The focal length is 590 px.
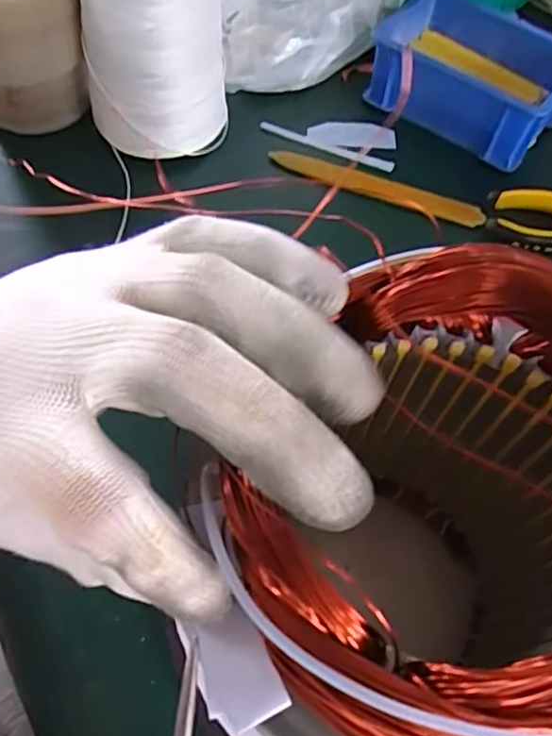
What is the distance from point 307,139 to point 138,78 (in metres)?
0.15

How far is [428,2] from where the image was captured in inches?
20.43

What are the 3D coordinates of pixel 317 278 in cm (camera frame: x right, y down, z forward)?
(1.0, -2.3, 16.2)

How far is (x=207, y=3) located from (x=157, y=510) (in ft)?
1.25

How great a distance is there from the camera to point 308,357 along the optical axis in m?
0.15

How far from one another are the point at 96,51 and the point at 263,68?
0.401 feet

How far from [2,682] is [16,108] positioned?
1.432 feet

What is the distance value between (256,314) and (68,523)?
6.5cm

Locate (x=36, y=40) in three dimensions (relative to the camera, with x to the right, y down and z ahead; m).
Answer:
(-0.164, -0.218, 0.415)

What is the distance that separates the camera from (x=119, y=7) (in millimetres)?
390

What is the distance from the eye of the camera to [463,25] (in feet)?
1.72

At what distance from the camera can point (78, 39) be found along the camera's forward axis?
0.43 meters

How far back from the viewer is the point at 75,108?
48.4 centimetres

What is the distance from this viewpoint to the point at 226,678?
137mm

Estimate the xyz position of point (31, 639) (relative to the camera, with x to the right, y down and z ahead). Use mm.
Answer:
(-122, 136, 276)

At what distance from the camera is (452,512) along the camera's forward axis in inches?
11.36

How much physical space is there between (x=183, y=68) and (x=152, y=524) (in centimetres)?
38.0

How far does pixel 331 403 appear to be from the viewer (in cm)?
14.7
